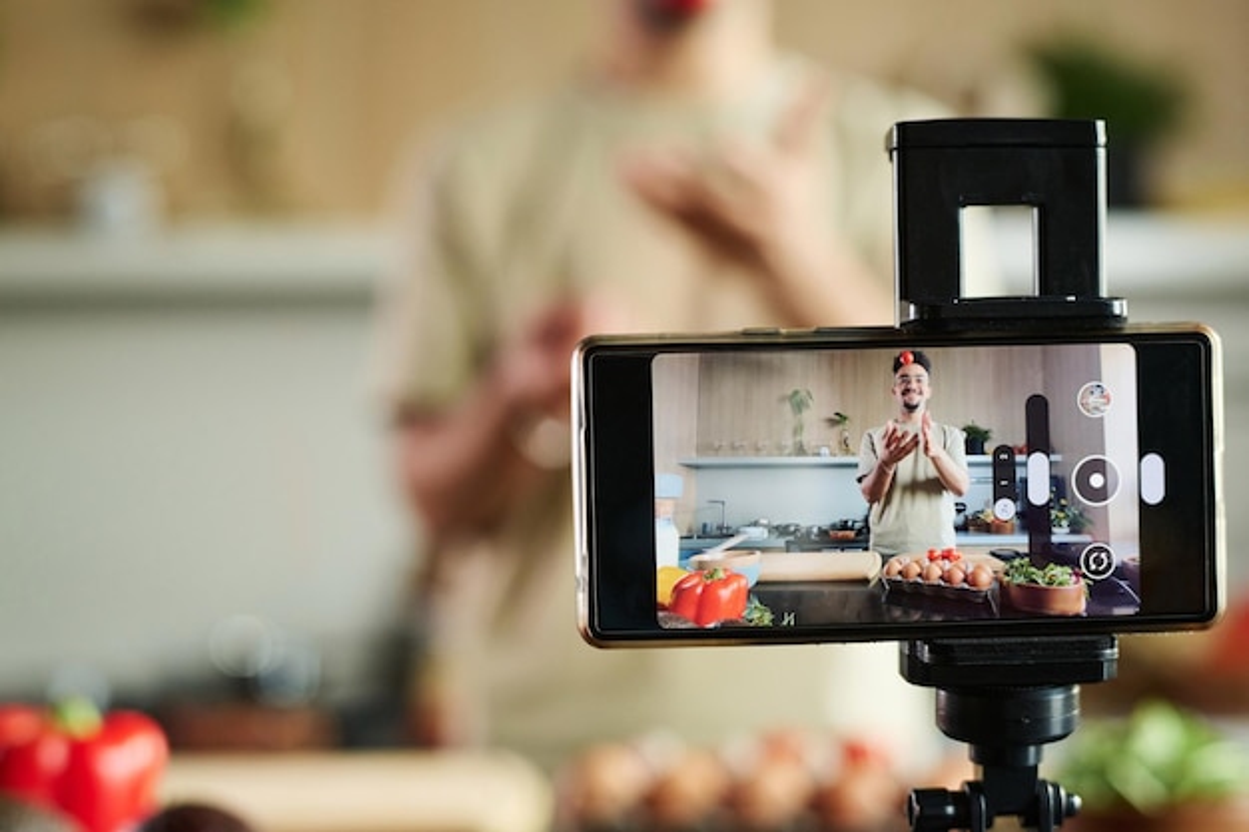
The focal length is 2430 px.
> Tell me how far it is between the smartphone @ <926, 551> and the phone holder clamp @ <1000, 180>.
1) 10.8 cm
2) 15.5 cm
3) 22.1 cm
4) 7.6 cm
1)
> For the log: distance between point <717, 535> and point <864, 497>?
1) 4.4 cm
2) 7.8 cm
1)
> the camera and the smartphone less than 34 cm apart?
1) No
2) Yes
1)
